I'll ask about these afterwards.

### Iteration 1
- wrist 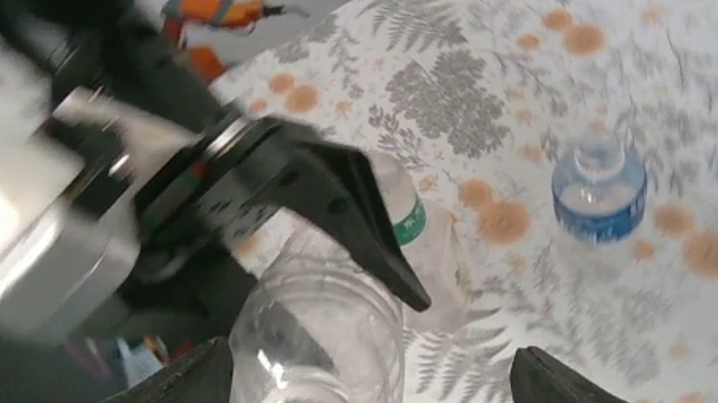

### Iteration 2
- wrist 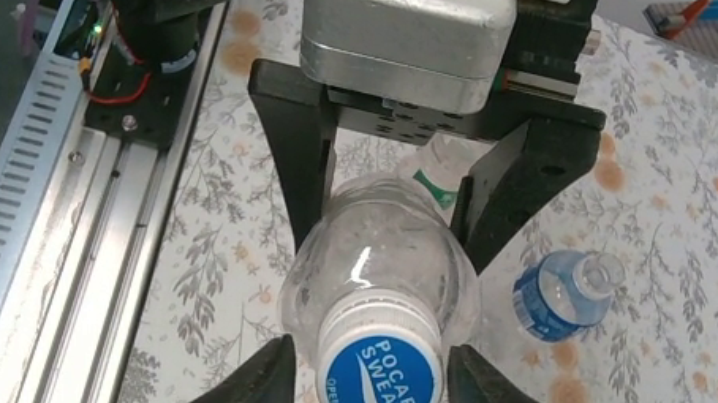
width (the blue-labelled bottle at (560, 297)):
6.2 cm.
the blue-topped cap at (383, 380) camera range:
14.1 cm.
